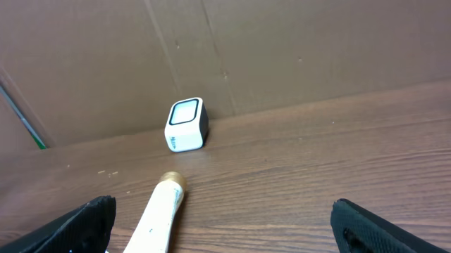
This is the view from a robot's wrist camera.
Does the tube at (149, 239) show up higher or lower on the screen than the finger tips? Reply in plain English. The tube at (149, 239) is lower in the 2D image.
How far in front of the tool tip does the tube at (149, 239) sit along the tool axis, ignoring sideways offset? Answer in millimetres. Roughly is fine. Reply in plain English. Still 130 mm.
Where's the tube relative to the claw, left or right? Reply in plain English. The answer is left.
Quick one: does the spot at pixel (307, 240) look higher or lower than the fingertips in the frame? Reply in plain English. In the frame, the spot at pixel (307, 240) appears lower than the fingertips.
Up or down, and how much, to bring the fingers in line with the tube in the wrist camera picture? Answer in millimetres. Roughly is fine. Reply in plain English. Move 182 mm down.
